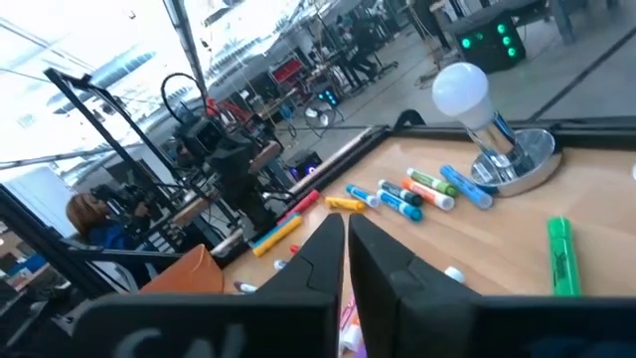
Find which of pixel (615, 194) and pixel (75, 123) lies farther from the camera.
Looks like pixel (75, 123).
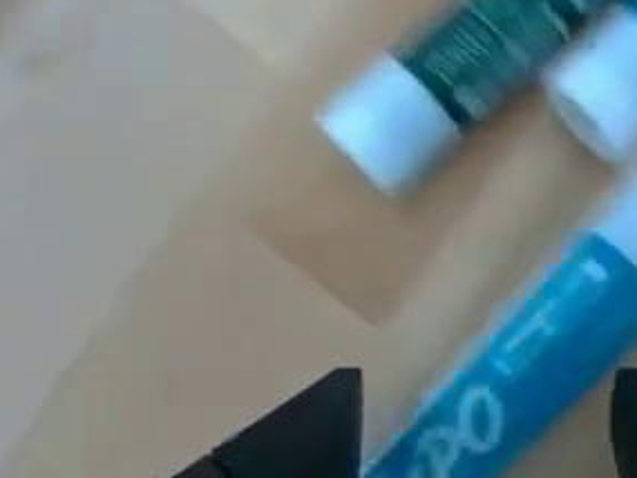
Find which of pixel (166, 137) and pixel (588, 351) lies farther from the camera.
Looks like pixel (166, 137).
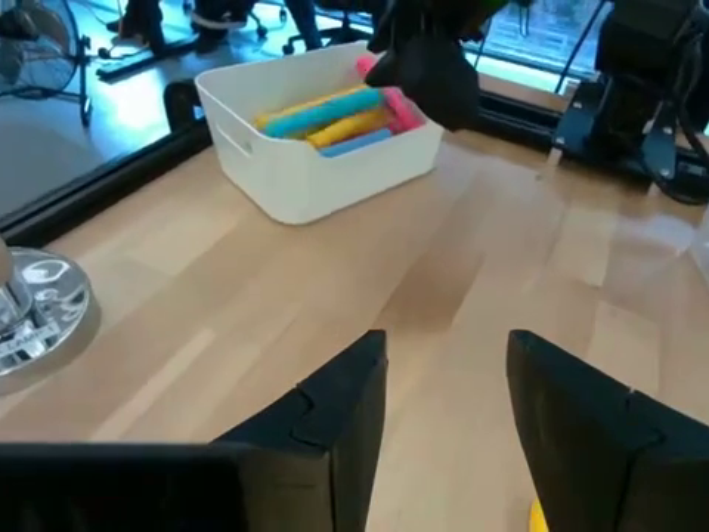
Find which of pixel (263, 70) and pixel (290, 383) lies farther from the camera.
Looks like pixel (263, 70).
